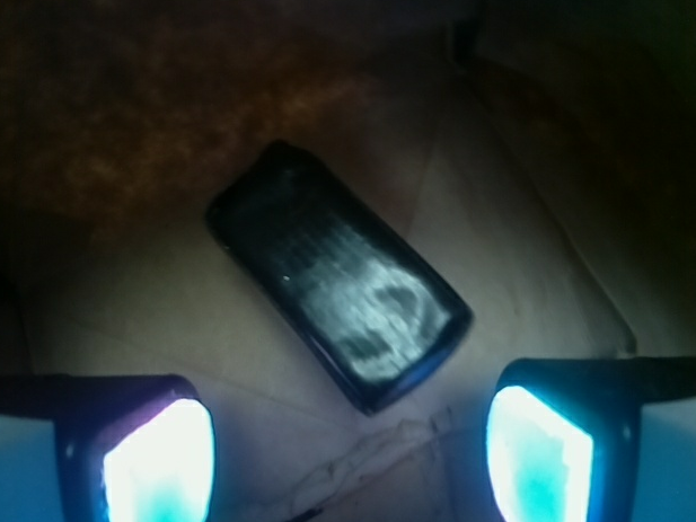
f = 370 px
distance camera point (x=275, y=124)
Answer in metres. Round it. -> 0.11 m
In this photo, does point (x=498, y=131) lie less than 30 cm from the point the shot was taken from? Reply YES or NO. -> YES
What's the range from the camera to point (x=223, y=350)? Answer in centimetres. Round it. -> 10 cm
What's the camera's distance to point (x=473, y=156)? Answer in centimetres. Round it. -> 11 cm
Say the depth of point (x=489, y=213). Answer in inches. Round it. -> 4 in
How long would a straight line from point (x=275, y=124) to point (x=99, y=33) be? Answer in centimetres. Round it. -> 5 cm
